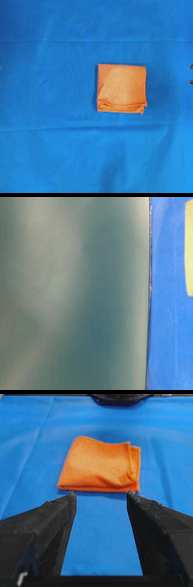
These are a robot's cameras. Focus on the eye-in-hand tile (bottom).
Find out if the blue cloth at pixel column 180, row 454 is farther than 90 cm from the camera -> no
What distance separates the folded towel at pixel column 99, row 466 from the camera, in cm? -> 49.1 cm
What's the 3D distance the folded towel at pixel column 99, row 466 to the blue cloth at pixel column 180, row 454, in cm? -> 18.7 cm
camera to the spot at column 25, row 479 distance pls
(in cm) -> 49.3 cm
